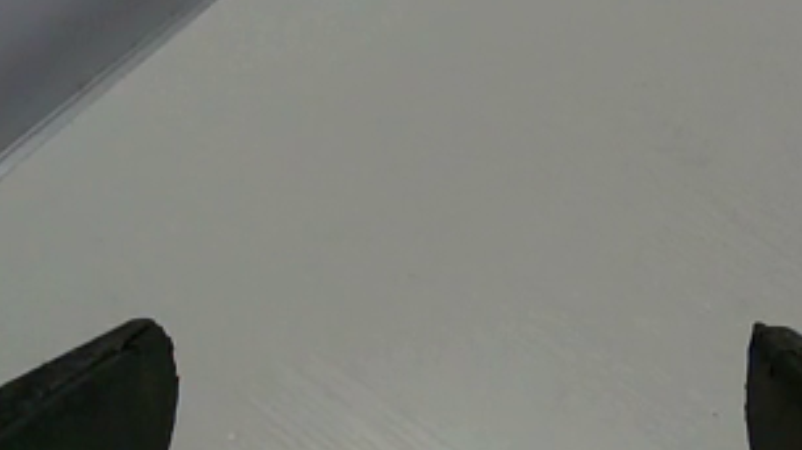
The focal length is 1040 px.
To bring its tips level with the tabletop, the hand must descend 264mm.
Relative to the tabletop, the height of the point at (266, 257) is 0mm.
